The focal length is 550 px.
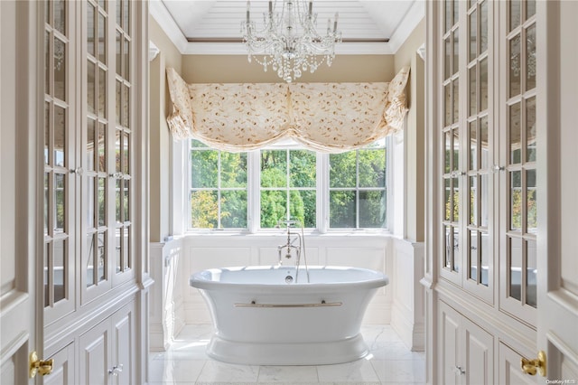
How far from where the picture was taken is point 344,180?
18.2ft

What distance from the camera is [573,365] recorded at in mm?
1268

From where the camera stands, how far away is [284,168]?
5.57 metres

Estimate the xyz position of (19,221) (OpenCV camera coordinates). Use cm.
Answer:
(-75, 8, 152)

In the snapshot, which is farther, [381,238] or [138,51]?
[381,238]

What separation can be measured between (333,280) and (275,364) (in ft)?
3.72

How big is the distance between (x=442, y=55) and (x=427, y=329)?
1.47 m

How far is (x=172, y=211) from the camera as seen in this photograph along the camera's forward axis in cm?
497

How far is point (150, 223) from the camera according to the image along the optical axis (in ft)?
14.9

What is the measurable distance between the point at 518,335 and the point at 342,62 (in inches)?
153

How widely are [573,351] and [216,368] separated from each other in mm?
3182

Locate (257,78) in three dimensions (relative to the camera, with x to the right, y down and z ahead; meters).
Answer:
(-0.31, -1.12, 5.37)

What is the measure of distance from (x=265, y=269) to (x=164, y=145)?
4.72 feet

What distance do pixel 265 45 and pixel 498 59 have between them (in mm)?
2043

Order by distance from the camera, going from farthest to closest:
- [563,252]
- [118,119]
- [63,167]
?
[118,119] > [63,167] > [563,252]

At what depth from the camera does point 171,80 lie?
4.80m

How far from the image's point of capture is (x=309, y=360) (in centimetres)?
408

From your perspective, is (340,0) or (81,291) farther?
(340,0)

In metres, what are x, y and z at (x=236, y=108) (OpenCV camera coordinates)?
(-0.51, -0.81, 5.30)

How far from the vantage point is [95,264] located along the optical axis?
2.29 m

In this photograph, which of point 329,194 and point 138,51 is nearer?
point 138,51

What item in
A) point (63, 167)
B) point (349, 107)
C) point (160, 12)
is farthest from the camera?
point (349, 107)

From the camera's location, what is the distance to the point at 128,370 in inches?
110
